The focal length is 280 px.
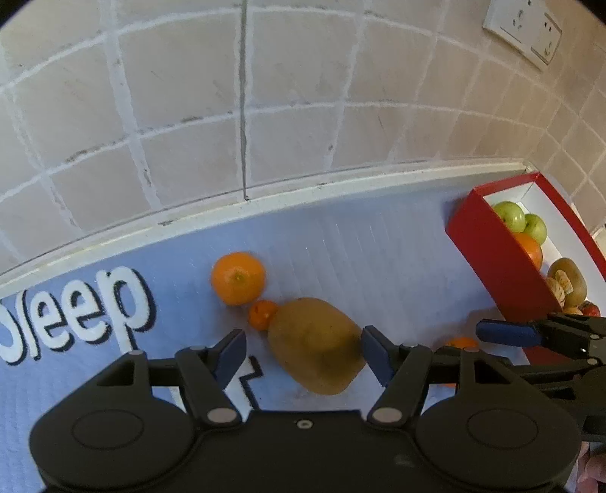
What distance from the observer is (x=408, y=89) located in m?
0.20

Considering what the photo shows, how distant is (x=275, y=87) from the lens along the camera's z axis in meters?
0.16

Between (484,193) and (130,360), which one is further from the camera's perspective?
(484,193)

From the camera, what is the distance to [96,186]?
15.8 centimetres

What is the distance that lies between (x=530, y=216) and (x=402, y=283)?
0.721ft

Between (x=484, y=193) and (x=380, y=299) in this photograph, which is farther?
(x=484, y=193)

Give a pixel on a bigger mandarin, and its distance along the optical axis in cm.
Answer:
[238, 278], 19.3 cm

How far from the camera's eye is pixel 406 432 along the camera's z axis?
5.2 cm

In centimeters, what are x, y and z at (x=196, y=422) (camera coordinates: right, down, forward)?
(-2.5, 3.8, 5.6)

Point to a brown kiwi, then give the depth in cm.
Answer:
(316, 345), 13.1 cm

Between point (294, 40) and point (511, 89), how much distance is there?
11.16 inches

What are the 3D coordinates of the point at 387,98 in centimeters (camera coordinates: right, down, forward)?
(7.1, -13.8, 19.8)

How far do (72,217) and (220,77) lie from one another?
15.3cm

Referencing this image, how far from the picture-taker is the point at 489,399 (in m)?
0.05

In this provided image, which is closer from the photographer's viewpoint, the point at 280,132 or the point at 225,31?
the point at 225,31

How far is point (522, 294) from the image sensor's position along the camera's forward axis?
8.17 inches

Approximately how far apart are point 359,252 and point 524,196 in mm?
335

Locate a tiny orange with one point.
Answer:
(262,314)

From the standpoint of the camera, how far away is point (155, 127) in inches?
5.79

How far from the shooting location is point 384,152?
0.26 m
